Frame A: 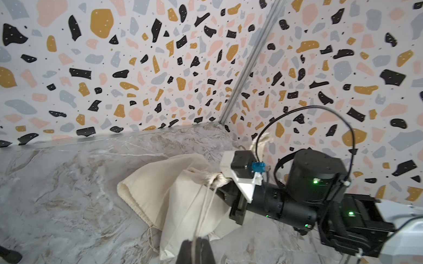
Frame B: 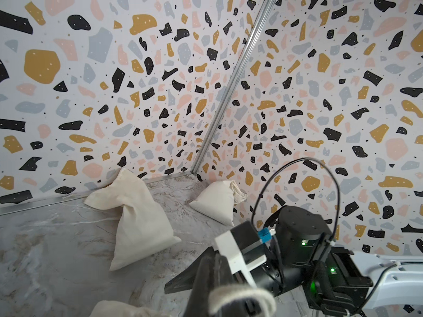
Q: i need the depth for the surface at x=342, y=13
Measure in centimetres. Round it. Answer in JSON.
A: {"estimate_cm": 60}
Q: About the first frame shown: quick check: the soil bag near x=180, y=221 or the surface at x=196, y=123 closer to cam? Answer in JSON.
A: {"estimate": "soil bag near x=180, y=221"}
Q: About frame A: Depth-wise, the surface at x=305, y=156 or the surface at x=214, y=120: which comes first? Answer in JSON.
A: {"estimate": "surface at x=305, y=156"}
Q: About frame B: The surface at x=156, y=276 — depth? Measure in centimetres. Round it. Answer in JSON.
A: {"estimate_cm": 45}
